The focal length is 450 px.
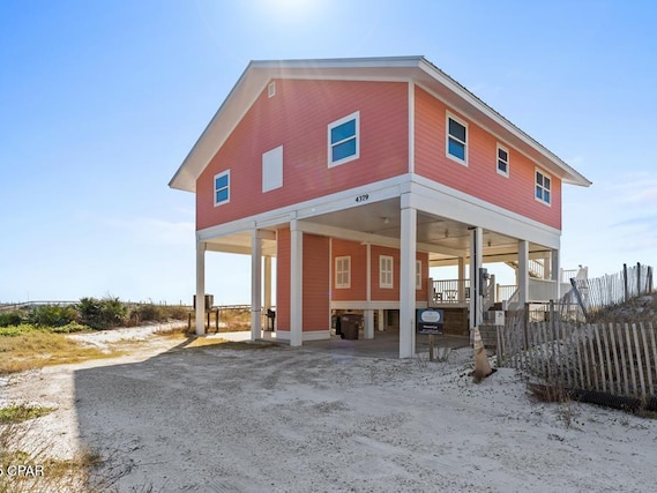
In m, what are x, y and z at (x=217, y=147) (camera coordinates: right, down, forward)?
(-4.58, -4.11, 18.48)

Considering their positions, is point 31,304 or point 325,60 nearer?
point 325,60

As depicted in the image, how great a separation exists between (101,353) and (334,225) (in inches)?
336

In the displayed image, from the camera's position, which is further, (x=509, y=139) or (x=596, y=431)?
(x=509, y=139)

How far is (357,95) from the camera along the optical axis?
12.3m

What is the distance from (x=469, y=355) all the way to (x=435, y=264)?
17.5m

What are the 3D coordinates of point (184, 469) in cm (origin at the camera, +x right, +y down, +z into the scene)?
(-144, 222, 445)

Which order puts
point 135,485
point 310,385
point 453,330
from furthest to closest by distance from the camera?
point 453,330 → point 310,385 → point 135,485

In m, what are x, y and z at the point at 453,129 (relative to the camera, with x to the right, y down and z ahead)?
(3.49, -3.27, 12.52)

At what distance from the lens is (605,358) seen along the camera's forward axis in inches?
267

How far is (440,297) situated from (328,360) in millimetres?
10628

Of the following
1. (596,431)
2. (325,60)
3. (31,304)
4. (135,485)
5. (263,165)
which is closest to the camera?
(135,485)

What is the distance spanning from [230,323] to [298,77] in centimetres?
1351

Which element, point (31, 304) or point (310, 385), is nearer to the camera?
point (310, 385)

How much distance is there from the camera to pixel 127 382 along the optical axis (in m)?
8.95

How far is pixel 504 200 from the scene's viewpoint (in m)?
14.9

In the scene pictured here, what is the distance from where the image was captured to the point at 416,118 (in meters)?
11.0

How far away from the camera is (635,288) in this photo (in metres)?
17.3

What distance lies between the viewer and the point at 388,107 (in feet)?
37.4

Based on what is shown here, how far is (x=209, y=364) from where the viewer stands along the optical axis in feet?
37.2

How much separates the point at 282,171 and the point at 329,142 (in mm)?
2495

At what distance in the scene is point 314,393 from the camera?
779 centimetres

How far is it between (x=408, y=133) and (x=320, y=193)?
3476 mm
